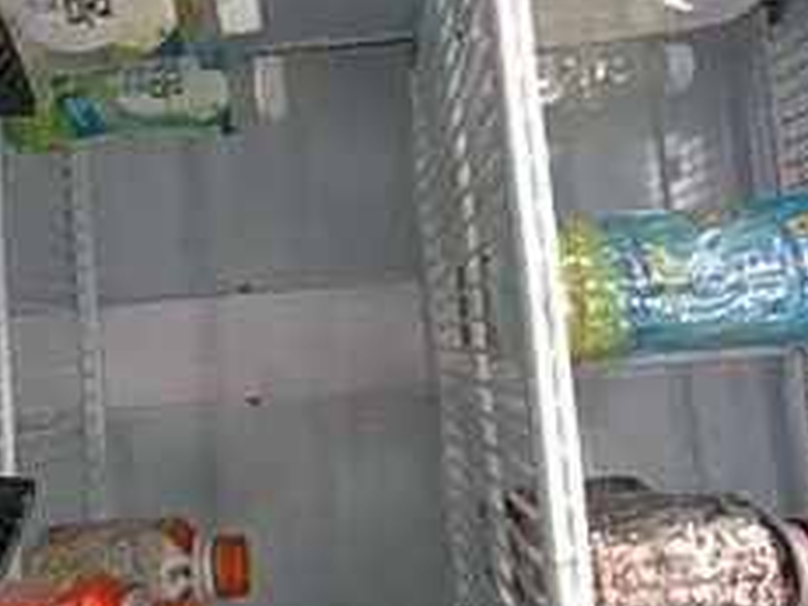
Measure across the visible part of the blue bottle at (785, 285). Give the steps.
Physical span ≈ 6.0 cm
Opposite edges: (778, 200), (791, 339)
Span in the image = √((791 − 778)² + (339 − 200)²) = 140 px
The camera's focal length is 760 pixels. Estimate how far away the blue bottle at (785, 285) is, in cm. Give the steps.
Distance from the camera = focal length × physical span / span in the image = 760 × 6.0 / 140 = 32.6 cm
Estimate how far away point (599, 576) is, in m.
0.31
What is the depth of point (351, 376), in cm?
60.9
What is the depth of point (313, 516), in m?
0.61
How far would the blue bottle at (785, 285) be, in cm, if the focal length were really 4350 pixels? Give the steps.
Distance from the camera = focal length × physical span / span in the image = 4350 × 6.0 / 140 = 186.4 cm
